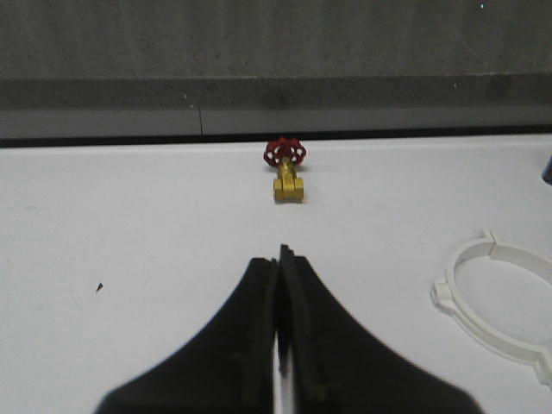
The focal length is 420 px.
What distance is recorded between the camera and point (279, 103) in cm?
55.4

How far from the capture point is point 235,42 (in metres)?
0.564

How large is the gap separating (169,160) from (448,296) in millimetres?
368

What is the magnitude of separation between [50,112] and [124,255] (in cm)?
24.4

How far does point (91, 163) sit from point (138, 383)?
0.542 meters

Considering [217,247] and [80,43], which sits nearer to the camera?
[217,247]

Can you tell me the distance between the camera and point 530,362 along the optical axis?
338mm

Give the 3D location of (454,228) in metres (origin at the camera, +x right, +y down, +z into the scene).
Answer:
(0.190, 0.044, 0.457)

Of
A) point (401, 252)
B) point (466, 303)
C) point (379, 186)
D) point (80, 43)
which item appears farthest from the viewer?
point (80, 43)

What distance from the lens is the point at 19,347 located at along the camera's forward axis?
35.8 cm

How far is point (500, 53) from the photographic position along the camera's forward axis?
1.825ft

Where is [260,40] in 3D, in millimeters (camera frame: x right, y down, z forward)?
(-21, -196, 565)

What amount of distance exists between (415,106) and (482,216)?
177mm

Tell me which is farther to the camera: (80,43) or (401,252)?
(80,43)

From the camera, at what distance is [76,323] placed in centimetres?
37.4

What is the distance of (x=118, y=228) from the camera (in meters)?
0.463

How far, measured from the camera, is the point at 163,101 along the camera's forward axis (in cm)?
54.2

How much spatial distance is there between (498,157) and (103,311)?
494 millimetres

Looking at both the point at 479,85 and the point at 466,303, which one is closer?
the point at 466,303

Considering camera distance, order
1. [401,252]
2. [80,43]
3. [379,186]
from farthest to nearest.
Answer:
[80,43]
[379,186]
[401,252]

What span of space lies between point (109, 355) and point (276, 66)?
37.8cm

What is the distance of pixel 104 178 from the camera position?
52.8 cm

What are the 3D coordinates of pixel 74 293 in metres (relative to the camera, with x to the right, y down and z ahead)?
(-0.189, 0.099, 0.398)
